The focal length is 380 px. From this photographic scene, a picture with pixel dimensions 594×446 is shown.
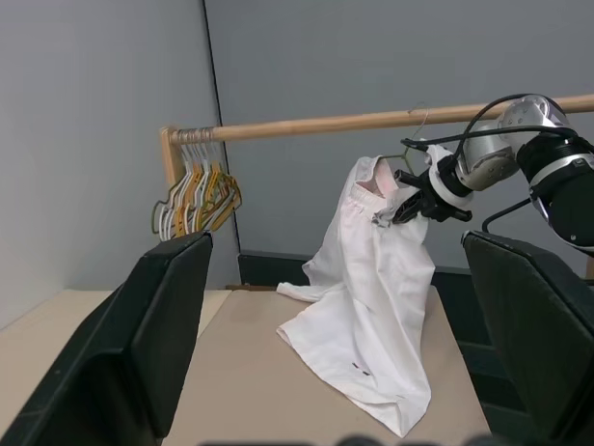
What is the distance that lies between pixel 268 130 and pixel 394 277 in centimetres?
37.1

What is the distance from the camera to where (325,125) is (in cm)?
71.1

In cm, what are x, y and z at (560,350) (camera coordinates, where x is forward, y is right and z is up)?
(6.6, 4.6, -2.3)

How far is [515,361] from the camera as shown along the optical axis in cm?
8.0

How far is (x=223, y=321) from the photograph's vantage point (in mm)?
642

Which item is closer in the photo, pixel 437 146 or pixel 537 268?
pixel 537 268

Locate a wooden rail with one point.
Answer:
(377, 121)

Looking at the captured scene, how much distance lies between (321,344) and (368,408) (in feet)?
0.437

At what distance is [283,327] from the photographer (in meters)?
0.590

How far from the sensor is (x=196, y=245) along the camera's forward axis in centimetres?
9.1

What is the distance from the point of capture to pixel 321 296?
0.655 m

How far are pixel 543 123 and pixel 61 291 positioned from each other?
0.898 m

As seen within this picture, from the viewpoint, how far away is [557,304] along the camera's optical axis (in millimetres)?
66

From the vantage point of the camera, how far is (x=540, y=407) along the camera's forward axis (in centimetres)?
7.2

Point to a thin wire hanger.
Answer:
(405, 153)

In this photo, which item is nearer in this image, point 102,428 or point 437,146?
point 102,428

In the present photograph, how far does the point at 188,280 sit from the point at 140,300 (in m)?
0.018

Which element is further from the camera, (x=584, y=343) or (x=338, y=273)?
(x=338, y=273)

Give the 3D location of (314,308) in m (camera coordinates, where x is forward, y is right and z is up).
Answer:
(0.618, 0.029, -0.139)
